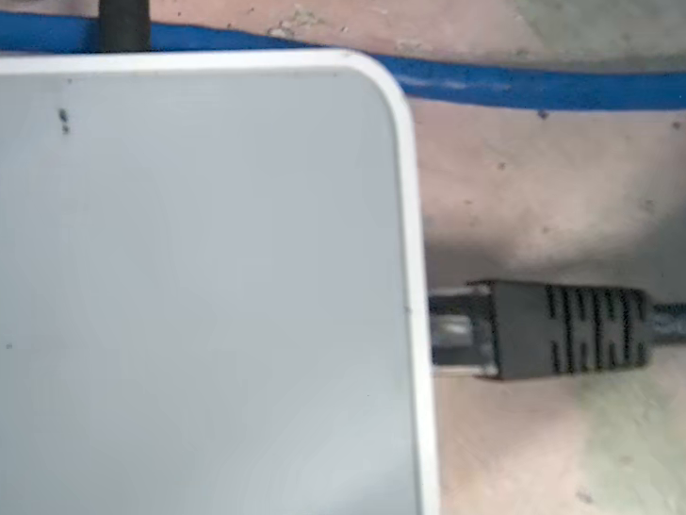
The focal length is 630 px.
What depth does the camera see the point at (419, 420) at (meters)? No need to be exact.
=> 0.09 m, roughly.
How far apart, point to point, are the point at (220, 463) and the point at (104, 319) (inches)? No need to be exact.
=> It's about 1 in.
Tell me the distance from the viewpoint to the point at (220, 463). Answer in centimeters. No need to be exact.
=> About 8 cm.
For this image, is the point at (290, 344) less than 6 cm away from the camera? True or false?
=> false
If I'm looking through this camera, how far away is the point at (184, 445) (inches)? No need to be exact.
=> I'd estimate 3 in.
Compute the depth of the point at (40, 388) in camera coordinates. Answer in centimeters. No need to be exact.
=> Depth: 7 cm.
